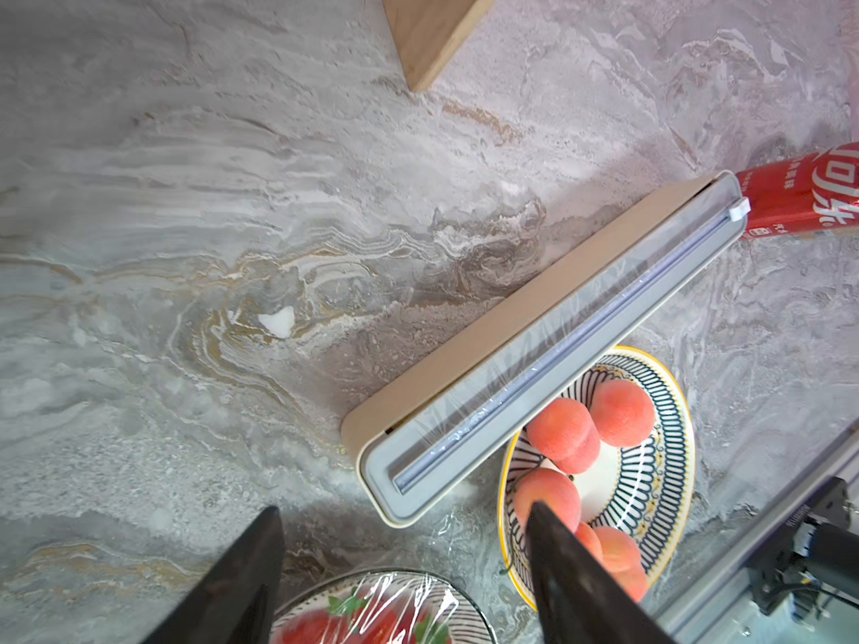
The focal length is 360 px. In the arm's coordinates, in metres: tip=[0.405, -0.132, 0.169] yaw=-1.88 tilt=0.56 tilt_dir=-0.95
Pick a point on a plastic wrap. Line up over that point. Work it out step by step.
Plastic wrap: pixel (376, 607)
Where the gripper would land: (324, 391)
Offset right in the picture ≈ 0.025 m
Offset up in the picture ≈ -0.122 m
Picture right, in the arm's axes = (cos(yaw), sin(yaw)) = (cos(-1.88), sin(-1.88)) = (-0.304, -0.953)
Picture up, in the arm's axes = (-sin(yaw), cos(yaw)) = (0.953, -0.304)
Move = offset right · picture right + offset up · picture up = 0.025 · (-0.304, -0.953) + (-0.122) · (0.953, -0.304) = (-0.124, 0.013) m
Goal = tip + move = (0.405, -0.132) + (-0.124, 0.013) = (0.281, -0.119) m
Distance to move = √((-0.124)² + 0.013²) = 0.125 m
Lined up before the move (within 0.02 m)? 0.125 ≥ 0.02, so no
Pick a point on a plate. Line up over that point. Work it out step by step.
Plate: pixel (634, 488)
Where the gripper would land: (324, 391)
Offset right in the picture ≈ 0.283 m
Offset up in the picture ≈ -0.110 m
Picture right, in the arm's axes = (cos(yaw), sin(yaw)) = (cos(-1.88), sin(-1.88)) = (-0.304, -0.953)
Picture up, in the arm's axes = (-sin(yaw), cos(yaw)) = (0.953, -0.304)
Move = offset right · picture right + offset up · picture up = 0.283 · (-0.304, -0.953) + (-0.110) · (0.953, -0.304) = (-0.191, -0.236) m
Goal = tip + move = (0.405, -0.132) + (-0.191, -0.236) = (0.214, -0.368) m
Distance to move = √((-0.191)² + (-0.236)²) = 0.304 m
Lined up before the move (within 0.02 m)? 0.304 ≥ 0.02, so no
